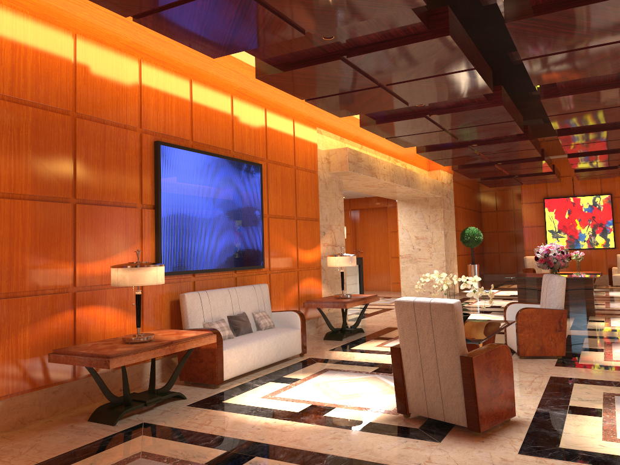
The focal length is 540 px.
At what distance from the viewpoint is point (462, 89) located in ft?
21.7

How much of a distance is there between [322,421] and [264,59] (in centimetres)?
361

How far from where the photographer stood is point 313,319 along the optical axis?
344 inches

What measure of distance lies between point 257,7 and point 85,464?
3.51m

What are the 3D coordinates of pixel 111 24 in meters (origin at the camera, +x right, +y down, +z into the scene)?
(-2.01, -1.88, 5.41)

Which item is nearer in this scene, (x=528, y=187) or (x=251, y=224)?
(x=251, y=224)

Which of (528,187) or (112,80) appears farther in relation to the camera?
(528,187)

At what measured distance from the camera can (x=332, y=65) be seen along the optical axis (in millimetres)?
5619

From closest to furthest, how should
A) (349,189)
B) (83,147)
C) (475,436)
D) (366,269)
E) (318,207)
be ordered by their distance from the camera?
1. (475,436)
2. (83,147)
3. (318,207)
4. (349,189)
5. (366,269)

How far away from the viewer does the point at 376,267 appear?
1743 cm

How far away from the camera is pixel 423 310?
4.00 meters

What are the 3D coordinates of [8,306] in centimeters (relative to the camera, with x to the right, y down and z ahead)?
(-240, 76, 428)

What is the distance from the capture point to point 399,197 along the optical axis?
14484 millimetres

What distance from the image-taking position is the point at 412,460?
11.2 feet

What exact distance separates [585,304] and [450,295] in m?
5.15

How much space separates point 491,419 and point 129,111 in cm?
437

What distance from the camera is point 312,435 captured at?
3933 millimetres

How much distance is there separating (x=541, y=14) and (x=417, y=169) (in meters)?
9.68

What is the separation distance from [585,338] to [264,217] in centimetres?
482

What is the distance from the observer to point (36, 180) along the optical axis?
15.0 feet

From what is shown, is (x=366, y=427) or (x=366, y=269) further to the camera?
(x=366, y=269)

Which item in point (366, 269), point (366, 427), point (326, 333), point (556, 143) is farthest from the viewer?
point (366, 269)

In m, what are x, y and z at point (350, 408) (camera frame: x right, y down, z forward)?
(0.35, 1.68, 4.56)
